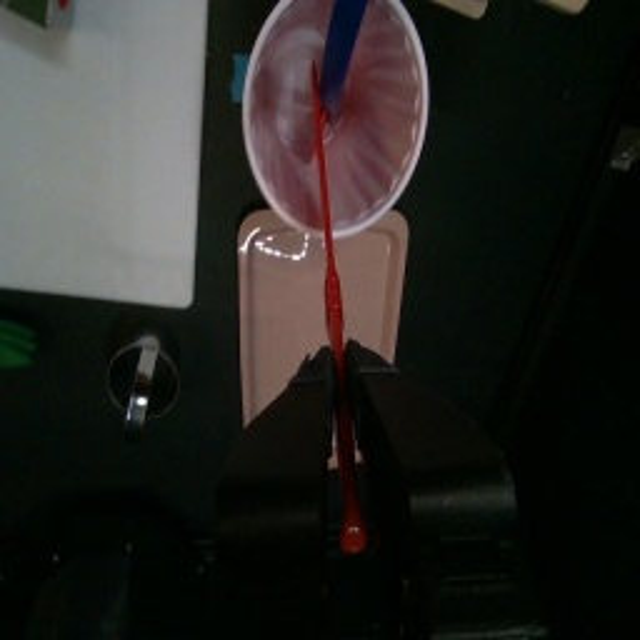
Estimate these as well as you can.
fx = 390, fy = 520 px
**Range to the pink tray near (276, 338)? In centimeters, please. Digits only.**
39.5

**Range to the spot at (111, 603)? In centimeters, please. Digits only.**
40.0

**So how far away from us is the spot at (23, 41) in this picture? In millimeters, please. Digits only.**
269

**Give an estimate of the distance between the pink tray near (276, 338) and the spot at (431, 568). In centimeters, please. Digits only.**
33.4

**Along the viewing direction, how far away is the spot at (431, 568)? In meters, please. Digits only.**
0.068

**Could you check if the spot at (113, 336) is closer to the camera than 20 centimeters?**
No

